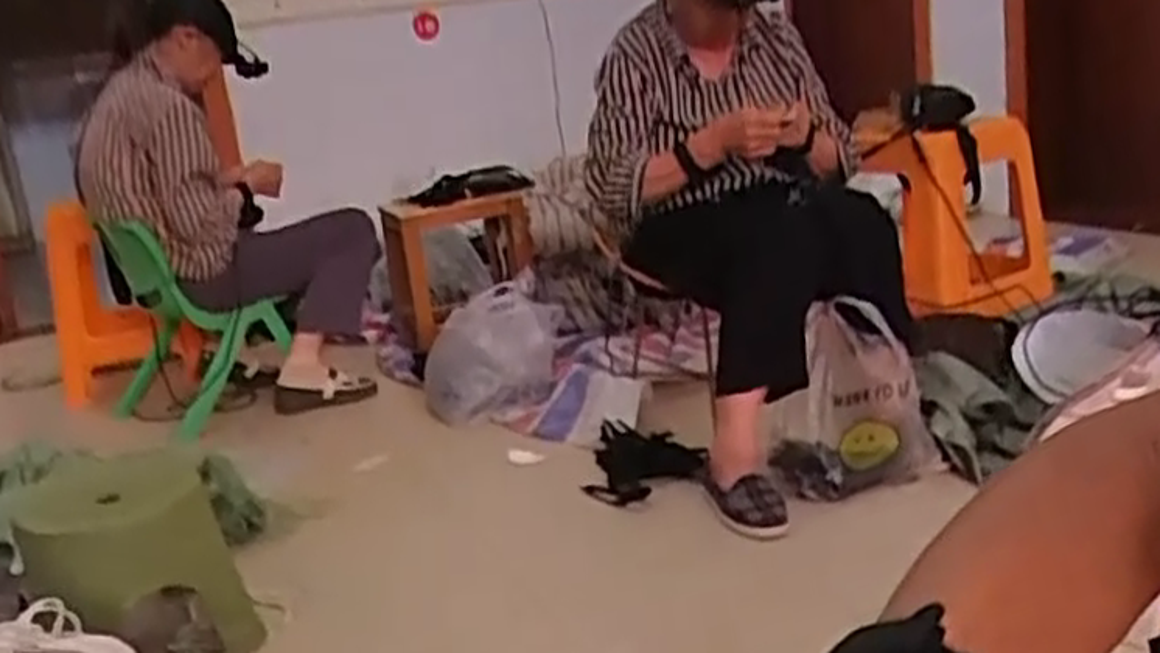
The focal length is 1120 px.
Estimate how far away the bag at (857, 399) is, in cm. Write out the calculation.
Edges: (839, 297), (839, 500)
Real span ≈ 31.6 cm
Span in pixels = 500 - 297 = 203 px
Depth = focal length × real span / span in pixels = 1120 × 31.6 / 203 = 174.3 cm
